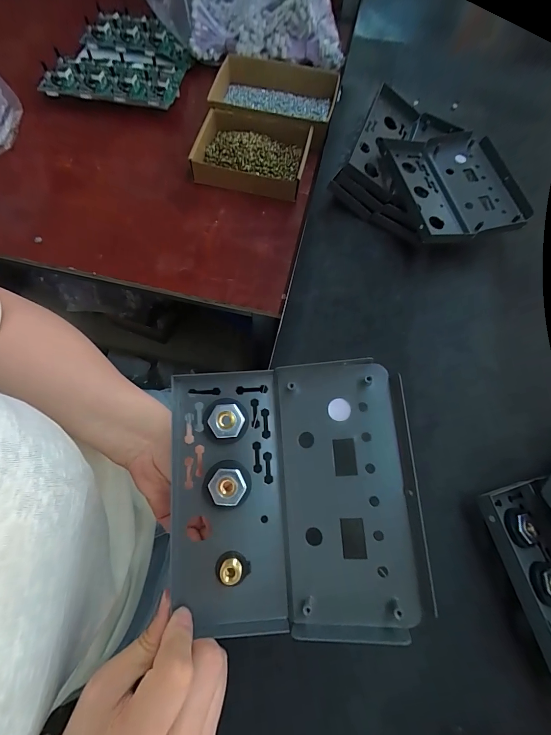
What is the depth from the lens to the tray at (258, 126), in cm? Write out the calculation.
Opposite edges: (194, 142), (305, 164)
Physical span across the view ~ 18.7 cm
Span in the image = sqrt((305 - 194)**2 + (164 - 142)**2) = 113 px
Focal length ~ 320 px
Depth = focal length * physical span / span in the image = 320 * 18.7 / 113 = 53.0 cm
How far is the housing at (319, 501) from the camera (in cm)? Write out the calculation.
Opposite edges: (307, 363), (307, 641)
Physical span across the view ~ 17.9 cm
Span in the image = 641 - 363 = 278 px
Depth = focal length * physical span / span in the image = 320 * 17.9 / 278 = 20.6 cm
